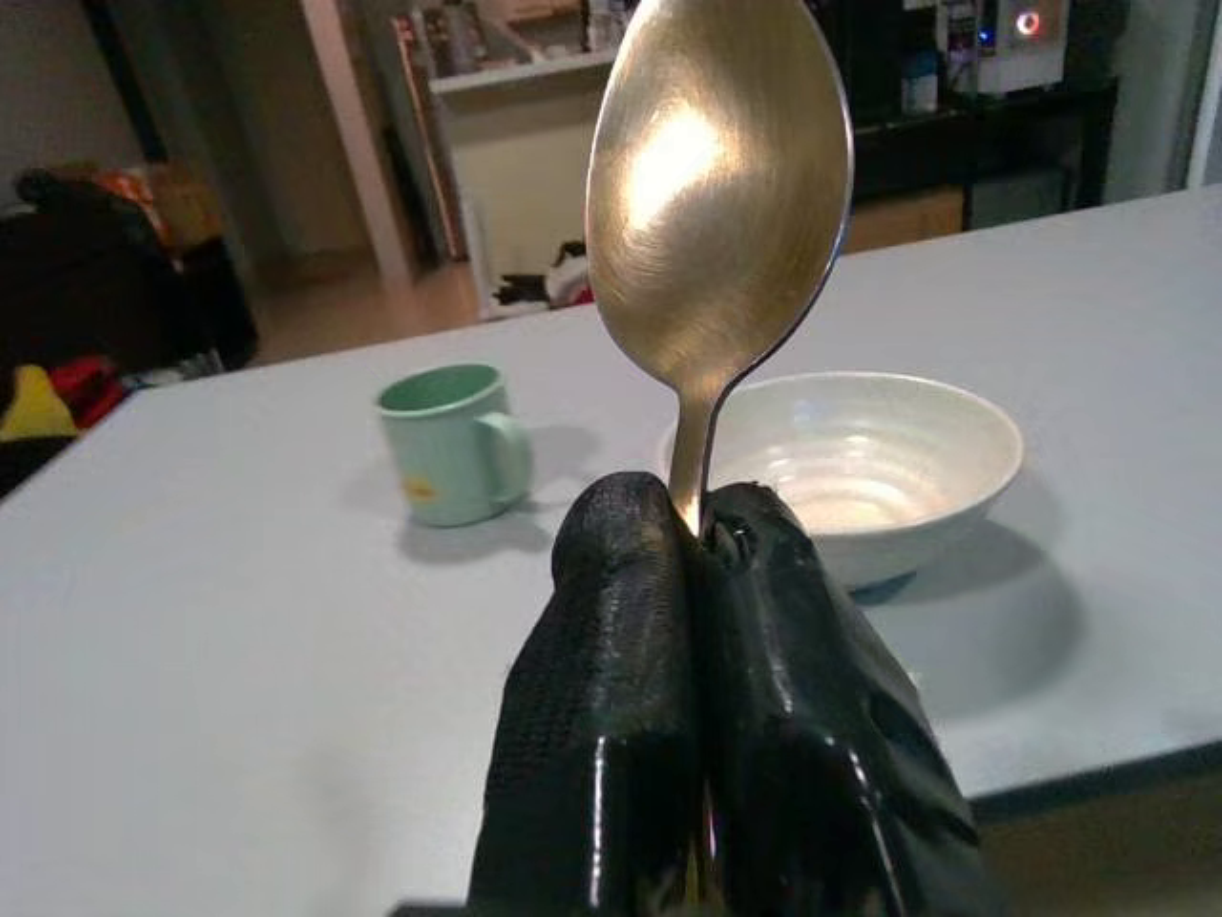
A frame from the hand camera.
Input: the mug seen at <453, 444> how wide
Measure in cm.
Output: 7.4 centimeters.
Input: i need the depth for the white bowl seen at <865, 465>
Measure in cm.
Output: 38.8 centimeters.
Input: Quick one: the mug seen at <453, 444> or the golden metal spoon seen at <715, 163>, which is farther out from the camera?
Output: The mug.
